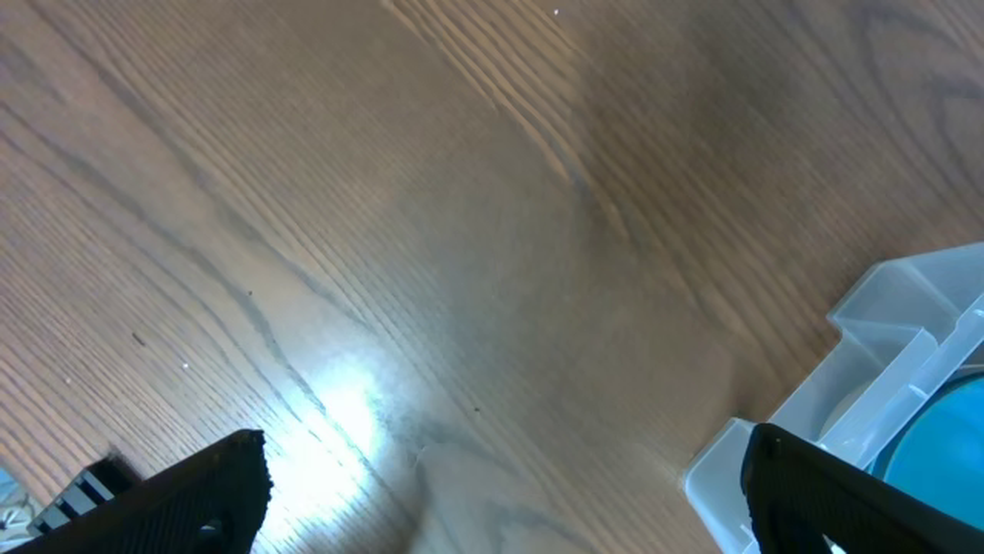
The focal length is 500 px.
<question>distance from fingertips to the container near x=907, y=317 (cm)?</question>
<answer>36.3cm</answer>
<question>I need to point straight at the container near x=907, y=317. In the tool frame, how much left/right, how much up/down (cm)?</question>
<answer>27.6cm right / 9.7cm down</answer>
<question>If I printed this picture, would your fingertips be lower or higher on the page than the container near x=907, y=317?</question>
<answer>lower</answer>
